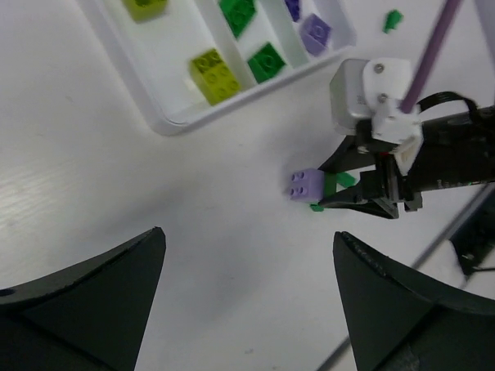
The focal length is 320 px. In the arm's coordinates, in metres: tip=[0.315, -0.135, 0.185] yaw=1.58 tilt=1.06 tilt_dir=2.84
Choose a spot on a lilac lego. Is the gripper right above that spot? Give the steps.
Lilac lego: pixel (293, 12)
Spot straight below the gripper: (165, 231)
Gap right in the image ≈ 0.131 m
Gap up in the image ≈ 0.260 m
Image right, in the arm's axes = (cos(yaw), sin(yaw)) = (cos(1.58), sin(1.58)) = (-0.009, 1.000)
Image up, in the arm's axes = (-sin(yaw), cos(yaw)) = (-1.000, -0.009)
Move = gap right × image right + gap up × image up = 0.131 × (-0.009, 1.000) + 0.260 × (-1.000, -0.009) = (-0.261, 0.129) m
New position = tip + move = (0.315, -0.135) + (-0.261, 0.129) = (0.054, -0.006) m
Distance to move = √((-0.261)² + 0.129²) = 0.291 m
Lined up (within 0.02 m)? 0.291 ≥ 0.02, so no
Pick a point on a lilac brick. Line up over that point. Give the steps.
Lilac brick: pixel (315, 32)
Spot straight below the gripper: (165, 231)
Gap right in the image ≈ 0.160 m
Gap up in the image ≈ 0.241 m
Image right, in the arm's axes = (cos(yaw), sin(yaw)) = (cos(1.58), sin(1.58)) = (-0.009, 1.000)
Image up, in the arm's axes = (-sin(yaw), cos(yaw)) = (-1.000, -0.009)
Move = gap right × image right + gap up × image up = 0.160 × (-0.009, 1.000) + 0.241 × (-1.000, -0.009) = (-0.242, 0.158) m
New position = tip + move = (0.315, -0.135) + (-0.242, 0.158) = (0.073, 0.023) m
Distance to move = √((-0.242)² + 0.158²) = 0.289 m
Lined up already (within 0.02 m)? 0.289 ≥ 0.02, so no
